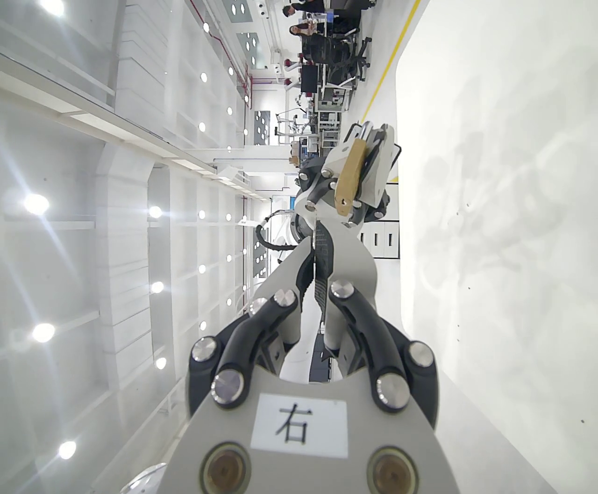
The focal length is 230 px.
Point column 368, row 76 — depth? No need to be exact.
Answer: 3.4 meters
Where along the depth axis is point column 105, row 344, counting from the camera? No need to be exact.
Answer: 2.7 meters
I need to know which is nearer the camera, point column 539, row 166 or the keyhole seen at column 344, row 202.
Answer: the keyhole seen at column 344, row 202
